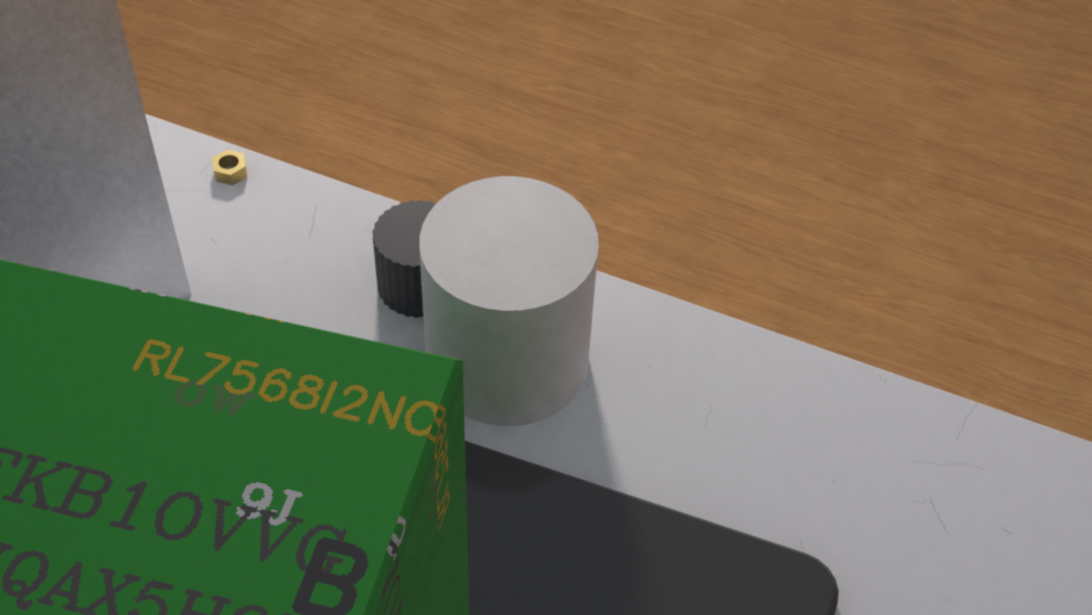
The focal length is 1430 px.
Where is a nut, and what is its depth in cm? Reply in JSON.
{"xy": [228, 161], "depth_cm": 44.3}
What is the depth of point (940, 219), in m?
1.46
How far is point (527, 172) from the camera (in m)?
1.48
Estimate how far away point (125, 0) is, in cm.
163.3
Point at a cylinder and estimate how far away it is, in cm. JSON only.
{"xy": [510, 295], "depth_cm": 35.1}
